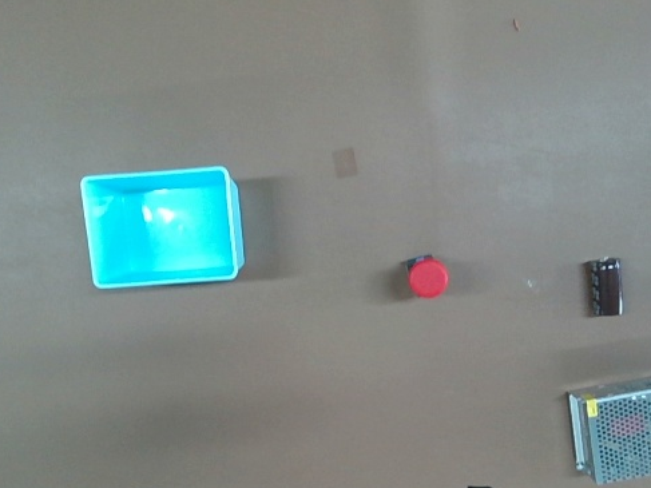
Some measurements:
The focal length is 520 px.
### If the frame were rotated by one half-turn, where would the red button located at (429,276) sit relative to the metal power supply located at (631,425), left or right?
right

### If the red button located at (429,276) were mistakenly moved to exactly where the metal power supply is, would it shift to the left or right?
right

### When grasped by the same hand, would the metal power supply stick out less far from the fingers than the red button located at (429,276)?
no

